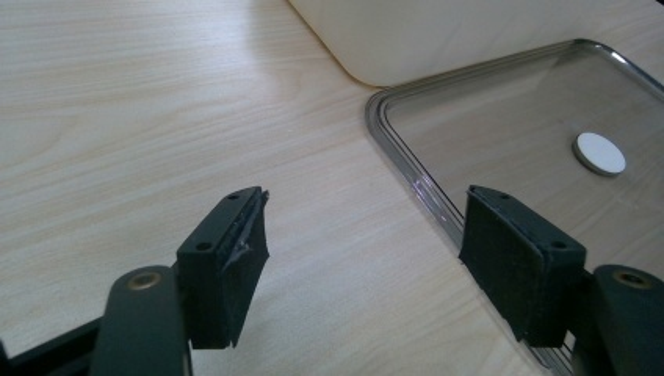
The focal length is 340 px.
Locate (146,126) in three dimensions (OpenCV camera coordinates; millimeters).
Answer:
(-96, -32, 176)

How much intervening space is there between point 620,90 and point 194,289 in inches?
15.47

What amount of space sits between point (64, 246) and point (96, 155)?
46 millimetres

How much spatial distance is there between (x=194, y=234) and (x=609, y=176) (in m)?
0.275

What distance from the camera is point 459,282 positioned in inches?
6.53

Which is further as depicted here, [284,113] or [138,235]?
[284,113]

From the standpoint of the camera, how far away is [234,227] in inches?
3.10

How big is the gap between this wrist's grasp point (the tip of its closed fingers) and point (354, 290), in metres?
0.055

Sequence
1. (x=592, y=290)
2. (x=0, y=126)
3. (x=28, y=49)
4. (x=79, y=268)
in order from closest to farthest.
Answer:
1. (x=592, y=290)
2. (x=79, y=268)
3. (x=0, y=126)
4. (x=28, y=49)

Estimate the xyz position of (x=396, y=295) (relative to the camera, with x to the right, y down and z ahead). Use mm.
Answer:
(30, 49, 156)

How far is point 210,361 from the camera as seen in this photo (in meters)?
0.127

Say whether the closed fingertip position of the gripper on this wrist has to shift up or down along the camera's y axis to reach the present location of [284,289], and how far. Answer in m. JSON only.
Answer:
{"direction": "down", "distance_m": 0.036}

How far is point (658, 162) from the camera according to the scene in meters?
0.257

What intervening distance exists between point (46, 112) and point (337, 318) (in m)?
0.173

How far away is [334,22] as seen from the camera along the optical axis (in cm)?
21.6

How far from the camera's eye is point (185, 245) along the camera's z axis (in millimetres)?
71

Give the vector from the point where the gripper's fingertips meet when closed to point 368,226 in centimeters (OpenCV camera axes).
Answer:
(0.9, 1.2, 5.9)

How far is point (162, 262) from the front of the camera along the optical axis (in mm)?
142

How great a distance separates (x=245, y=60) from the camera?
0.713 ft

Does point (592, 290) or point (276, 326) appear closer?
point (592, 290)

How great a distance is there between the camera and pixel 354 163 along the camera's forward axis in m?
0.192

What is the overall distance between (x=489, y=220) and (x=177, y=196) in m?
0.134

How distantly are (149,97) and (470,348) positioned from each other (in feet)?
0.672

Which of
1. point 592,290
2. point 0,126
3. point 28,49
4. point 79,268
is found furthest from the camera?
point 28,49

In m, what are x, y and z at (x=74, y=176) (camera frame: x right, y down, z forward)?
(-0.117, -0.005, 0.153)

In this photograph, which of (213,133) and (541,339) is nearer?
(541,339)

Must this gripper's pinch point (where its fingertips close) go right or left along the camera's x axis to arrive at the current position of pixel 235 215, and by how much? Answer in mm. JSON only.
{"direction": "left", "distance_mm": 33}
